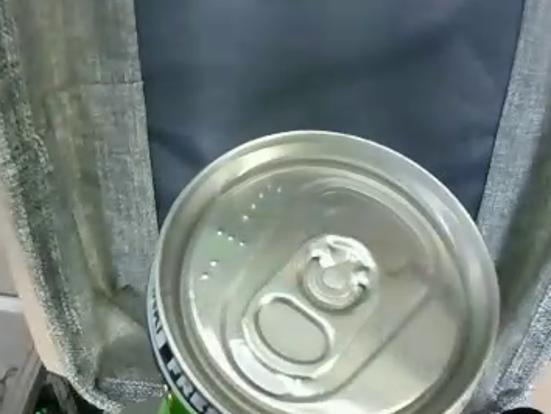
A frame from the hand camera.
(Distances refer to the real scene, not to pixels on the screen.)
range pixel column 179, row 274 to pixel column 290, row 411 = 2.9 cm.
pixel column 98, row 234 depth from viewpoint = 26.3 cm.
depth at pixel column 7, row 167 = 19.6 cm.
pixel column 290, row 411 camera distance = 8.6 cm.
